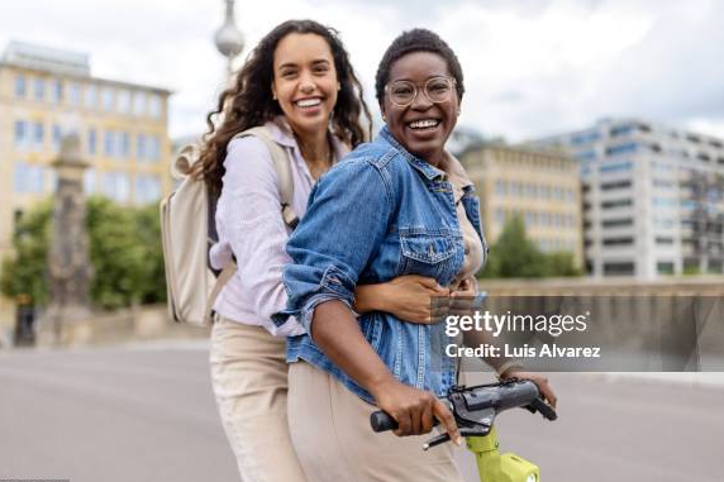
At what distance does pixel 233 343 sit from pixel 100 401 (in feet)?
28.0

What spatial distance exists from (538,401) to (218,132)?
1362 millimetres

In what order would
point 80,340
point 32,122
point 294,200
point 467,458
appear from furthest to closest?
point 32,122 → point 80,340 → point 467,458 → point 294,200

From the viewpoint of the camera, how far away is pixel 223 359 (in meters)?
2.51

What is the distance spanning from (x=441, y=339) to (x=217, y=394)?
3.29 feet

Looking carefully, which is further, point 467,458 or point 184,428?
point 184,428

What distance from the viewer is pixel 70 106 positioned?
2410 inches

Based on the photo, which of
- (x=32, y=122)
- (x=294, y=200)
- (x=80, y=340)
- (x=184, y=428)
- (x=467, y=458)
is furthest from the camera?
(x=32, y=122)

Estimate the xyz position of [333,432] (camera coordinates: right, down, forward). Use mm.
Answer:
(-58, 392, 1761)

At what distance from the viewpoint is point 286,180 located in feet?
7.90

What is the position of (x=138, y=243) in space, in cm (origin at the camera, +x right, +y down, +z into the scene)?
(-1227, 14, 4723)

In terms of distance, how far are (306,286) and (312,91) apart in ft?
3.47

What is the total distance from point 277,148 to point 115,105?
211 ft

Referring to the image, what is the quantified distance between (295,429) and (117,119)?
6459 cm

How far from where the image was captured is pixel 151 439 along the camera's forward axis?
7538 millimetres

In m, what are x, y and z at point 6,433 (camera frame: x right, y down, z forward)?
(-3.36, 1.82, 8.11)

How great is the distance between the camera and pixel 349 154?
1765 mm

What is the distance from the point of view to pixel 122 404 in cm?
1007

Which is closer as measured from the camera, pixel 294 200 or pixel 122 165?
pixel 294 200

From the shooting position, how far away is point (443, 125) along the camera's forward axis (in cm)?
182

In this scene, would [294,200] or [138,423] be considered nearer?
[294,200]

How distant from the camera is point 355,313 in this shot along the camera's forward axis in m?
1.69

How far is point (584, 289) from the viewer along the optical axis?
15992 millimetres
